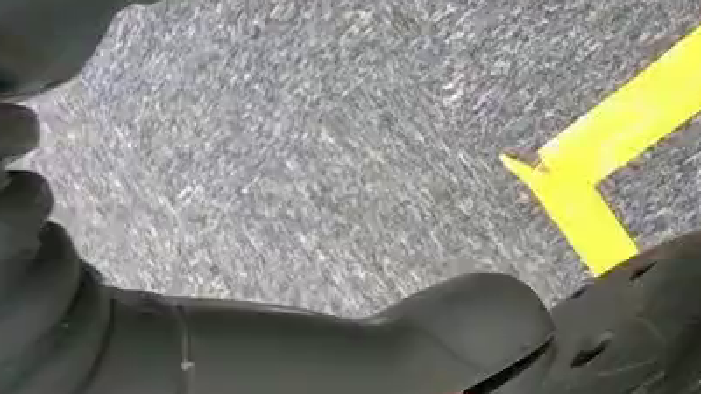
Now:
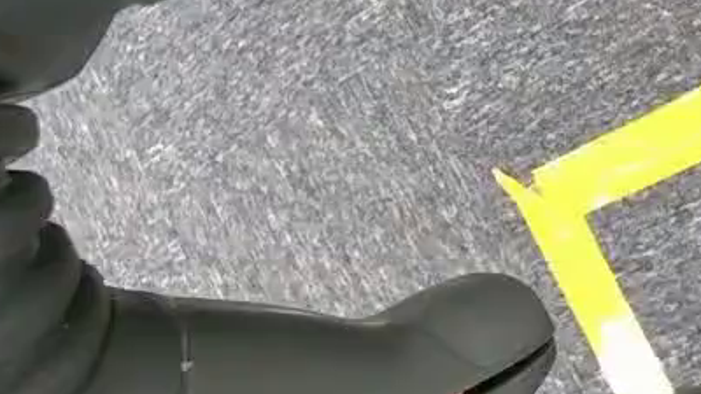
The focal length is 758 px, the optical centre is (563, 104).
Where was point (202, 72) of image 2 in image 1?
[215, 110]
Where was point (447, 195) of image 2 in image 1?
[462, 188]
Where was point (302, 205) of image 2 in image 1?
[328, 222]
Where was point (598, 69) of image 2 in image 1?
[582, 40]
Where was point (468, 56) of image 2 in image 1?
[458, 51]
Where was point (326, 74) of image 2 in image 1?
[330, 91]
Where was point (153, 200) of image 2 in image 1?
[191, 241]
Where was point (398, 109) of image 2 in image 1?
[402, 113]
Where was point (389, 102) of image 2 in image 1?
[392, 108]
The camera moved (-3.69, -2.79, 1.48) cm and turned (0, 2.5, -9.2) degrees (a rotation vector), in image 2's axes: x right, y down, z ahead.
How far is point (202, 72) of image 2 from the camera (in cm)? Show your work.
In image 1: (215, 110)
Lens distortion: small
Without the rotation = (215, 110) rotated by (0, -2.5, 9.2) degrees = (178, 51)
Parallax in x = 178 - 202 = -24 px
Pixels from centre = 178 - 563 = -385 px
Depth = (focal length * move right - pixels from centre * move ahead) / parallax = (758 * (-3.69) - (-385) * 1.48) / (-24) = (-2797.02 - (-569.8)) / (-24) = -2227.22 / (-24) = 92.8 cm
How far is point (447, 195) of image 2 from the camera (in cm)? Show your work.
In image 1: (462, 188)
Lens distortion: small
Without the rotation = (462, 188) rotated by (0, -2.5, 9.2) degrees = (416, 169)
Parallax in x = 416 - 447 = -31 px
Pixels from centre = 416 - 563 = -147 px
Depth = (focal length * move right - pixels from centre * move ahead) / parallax = (758 * (-3.69) - (-147) * 1.48) / (-31) = (-2797.02 - (-217.56)) / (-31) = -2579.46 / (-31) = 83.2 cm
